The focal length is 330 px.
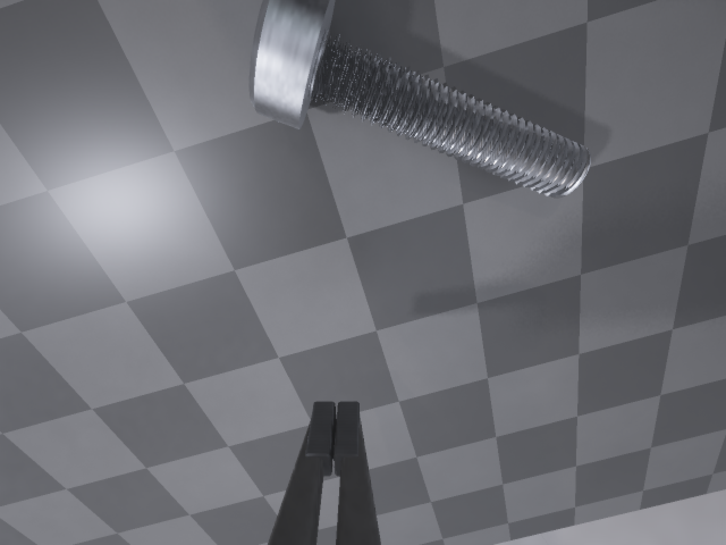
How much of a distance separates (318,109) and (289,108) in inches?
1.30

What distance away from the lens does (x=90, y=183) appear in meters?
0.129

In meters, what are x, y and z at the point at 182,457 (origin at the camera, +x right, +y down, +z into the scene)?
(-0.107, 0.109, 0.198)

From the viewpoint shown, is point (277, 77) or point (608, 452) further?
point (608, 452)

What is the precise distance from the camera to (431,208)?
0.471 feet

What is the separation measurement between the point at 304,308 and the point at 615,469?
255 mm

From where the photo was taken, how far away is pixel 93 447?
0.622ft

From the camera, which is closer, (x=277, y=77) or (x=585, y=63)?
(x=277, y=77)

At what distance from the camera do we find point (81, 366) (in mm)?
165

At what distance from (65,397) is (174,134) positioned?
0.151 meters

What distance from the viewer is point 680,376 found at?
0.662ft

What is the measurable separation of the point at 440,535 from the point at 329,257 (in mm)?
249

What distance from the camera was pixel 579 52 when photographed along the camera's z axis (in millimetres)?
122

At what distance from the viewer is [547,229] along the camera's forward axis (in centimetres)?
15.2

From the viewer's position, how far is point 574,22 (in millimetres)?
118

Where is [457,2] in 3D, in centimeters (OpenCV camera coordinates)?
(3.2, -9.1, 11.3)

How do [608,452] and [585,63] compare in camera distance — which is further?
[608,452]
